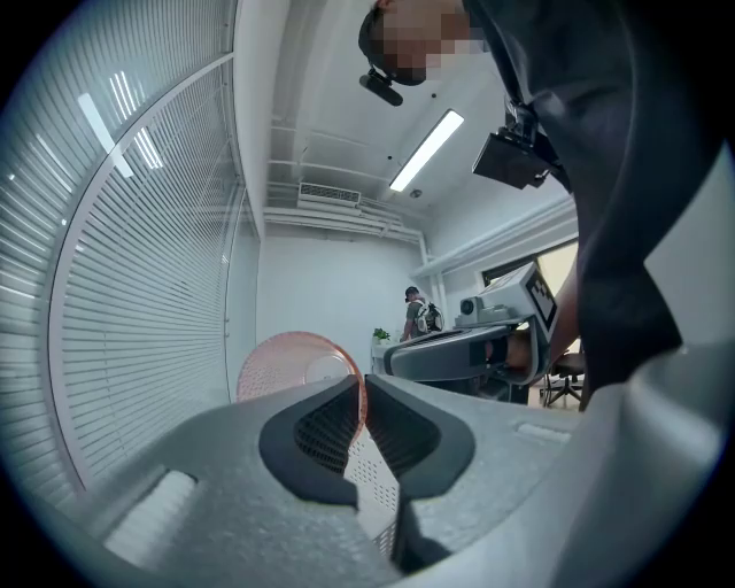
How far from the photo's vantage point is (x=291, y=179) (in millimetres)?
2406

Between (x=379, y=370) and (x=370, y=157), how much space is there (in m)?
3.340

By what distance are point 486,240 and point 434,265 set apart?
97.2cm

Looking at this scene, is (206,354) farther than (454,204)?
No

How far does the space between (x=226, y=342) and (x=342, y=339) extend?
179.2 centimetres

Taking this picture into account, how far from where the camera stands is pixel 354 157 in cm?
218.0

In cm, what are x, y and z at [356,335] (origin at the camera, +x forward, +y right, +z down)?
(275.5, -9.7, 70.9)

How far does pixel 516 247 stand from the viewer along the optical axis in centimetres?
210.5

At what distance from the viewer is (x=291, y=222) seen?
2432mm

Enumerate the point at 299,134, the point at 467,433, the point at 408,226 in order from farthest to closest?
1. the point at 408,226
2. the point at 299,134
3. the point at 467,433

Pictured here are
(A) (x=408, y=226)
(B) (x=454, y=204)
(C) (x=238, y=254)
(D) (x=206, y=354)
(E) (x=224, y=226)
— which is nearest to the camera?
(D) (x=206, y=354)

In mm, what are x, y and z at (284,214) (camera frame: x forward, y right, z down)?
(2296, -1144, -1143)

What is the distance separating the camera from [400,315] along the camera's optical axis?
315.8 cm

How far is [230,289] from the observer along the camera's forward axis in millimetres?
1161

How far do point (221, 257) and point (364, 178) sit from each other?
2.490 m

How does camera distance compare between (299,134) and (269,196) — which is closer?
(299,134)

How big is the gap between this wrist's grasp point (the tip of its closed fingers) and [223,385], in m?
1.312

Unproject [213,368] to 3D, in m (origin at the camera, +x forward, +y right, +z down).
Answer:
(0.774, -0.864, 0.440)

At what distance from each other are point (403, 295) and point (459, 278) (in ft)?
3.610

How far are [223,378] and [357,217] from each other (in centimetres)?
266.0

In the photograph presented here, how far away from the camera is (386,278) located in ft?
10.555

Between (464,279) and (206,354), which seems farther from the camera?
(464,279)

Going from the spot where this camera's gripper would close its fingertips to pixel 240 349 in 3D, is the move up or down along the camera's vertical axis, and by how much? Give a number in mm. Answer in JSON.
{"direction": "down", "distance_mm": 466}

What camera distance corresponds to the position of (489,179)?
212.3 centimetres

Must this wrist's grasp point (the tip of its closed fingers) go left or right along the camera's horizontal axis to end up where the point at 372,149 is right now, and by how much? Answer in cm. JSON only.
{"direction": "right", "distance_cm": 13.6}

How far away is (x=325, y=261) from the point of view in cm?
282.6

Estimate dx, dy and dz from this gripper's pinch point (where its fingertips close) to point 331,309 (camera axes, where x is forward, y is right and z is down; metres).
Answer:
(2.573, -0.497, 0.219)
